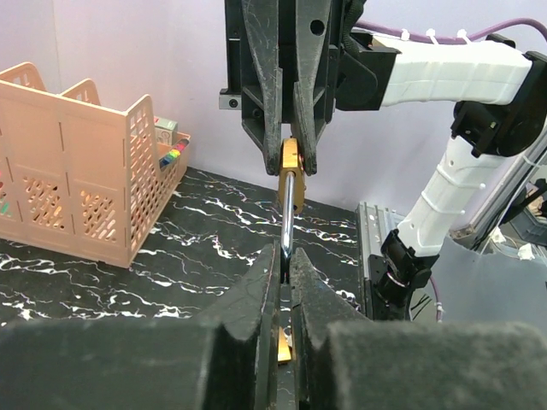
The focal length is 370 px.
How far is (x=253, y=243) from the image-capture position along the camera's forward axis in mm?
727

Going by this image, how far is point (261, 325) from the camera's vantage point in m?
0.071

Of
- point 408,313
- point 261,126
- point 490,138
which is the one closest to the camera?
point 261,126

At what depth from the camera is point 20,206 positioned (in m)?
0.559

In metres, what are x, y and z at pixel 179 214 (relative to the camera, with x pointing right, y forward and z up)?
(-0.186, 0.742, -0.020)

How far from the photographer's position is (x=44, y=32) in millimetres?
759

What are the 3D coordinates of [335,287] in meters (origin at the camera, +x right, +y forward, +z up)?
(0.116, 0.683, -0.154)

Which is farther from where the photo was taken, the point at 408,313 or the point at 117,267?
the point at 408,313

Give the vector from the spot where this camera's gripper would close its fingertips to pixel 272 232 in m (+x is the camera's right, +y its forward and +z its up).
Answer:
(-0.006, 0.613, -0.038)

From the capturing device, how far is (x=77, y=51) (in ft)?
2.630

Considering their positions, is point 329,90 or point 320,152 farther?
point 320,152

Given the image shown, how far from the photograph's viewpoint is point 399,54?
0.334m

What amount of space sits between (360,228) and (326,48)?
0.668m

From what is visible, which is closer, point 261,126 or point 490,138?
point 261,126

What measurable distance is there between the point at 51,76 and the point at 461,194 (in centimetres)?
85.2

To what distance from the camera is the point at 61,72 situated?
0.835 metres

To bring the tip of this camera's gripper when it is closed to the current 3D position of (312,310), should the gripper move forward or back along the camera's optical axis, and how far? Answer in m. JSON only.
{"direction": "back", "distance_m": 0.069}

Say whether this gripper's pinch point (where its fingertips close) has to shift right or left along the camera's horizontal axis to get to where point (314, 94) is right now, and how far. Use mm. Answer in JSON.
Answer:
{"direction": "right", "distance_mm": 20}

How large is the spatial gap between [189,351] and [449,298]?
805 mm

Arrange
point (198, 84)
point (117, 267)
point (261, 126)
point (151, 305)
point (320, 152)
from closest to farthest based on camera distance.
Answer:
point (261, 126) → point (151, 305) → point (117, 267) → point (198, 84) → point (320, 152)

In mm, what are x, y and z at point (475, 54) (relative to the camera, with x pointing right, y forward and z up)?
(211, 374, 157)

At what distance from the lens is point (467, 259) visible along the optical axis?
847mm

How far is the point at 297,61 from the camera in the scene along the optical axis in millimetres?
195

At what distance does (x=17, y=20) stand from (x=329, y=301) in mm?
846

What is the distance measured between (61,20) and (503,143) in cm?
84.5

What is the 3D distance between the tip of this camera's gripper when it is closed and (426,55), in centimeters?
29.8

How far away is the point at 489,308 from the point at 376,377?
849 mm
